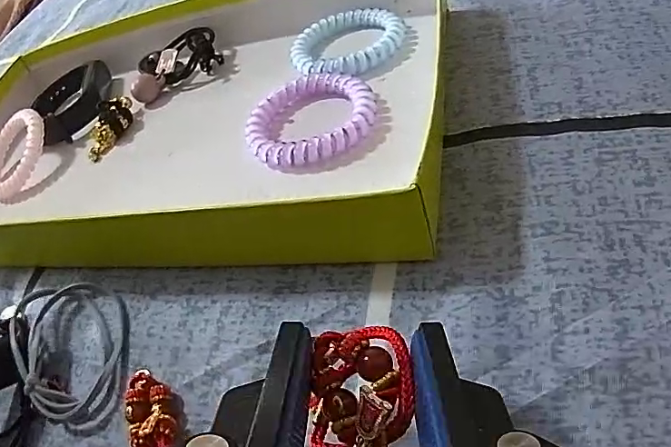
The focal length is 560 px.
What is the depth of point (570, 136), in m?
0.18
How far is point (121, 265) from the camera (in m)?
0.20
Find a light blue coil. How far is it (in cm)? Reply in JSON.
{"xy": [392, 27], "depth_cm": 24.3}
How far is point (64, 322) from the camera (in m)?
0.19
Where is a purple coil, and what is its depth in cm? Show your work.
Position in the image: (281, 154)
Edge pixels: (246, 136), (377, 103)
Apparent span = √((377 − 246)² + (136 − 103)²) = 135 px
Actual span ≈ 5.3 cm
Distance from the camera = focal length × actual span ÷ apparent span = 560 × 5.3 ÷ 135 = 22.0 cm
